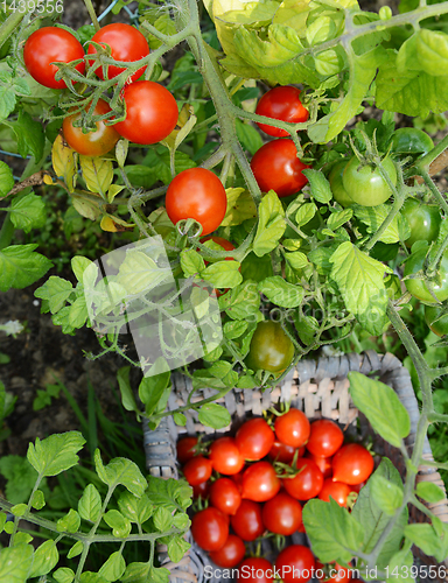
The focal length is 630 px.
Next, the distance between the red tomato near (x=197, y=198) and the cherry tomato cluster near (x=134, y=96). I need it in millimetres.
60
is the cherry tomato cluster near (x=134, y=96) further away than 500 millimetres from cam
Write 1 for yes and 0 for no.
0
I'm checking: the yellowing leaf near (x=64, y=162) further than 170 millimetres from the camera? Write 1 for yes and 0 for no.
1
Give me the depth of the spot at pixel (x=36, y=57). I need it in millimetres.
319
distance camera the red tomato near (x=197, y=198)
I need it in millimetres.
316
Compared with the spot at pixel (x=260, y=271), is the spot at pixel (x=124, y=40) farther from the camera? Write 1 for yes and 0 for no.
0
Estimate depth: the spot at pixel (x=369, y=307). I need it in millimetres.
301
What's the 3D distance the yellowing leaf near (x=64, y=162) to the green tomato near (x=368, y=182) in millimetres?
174
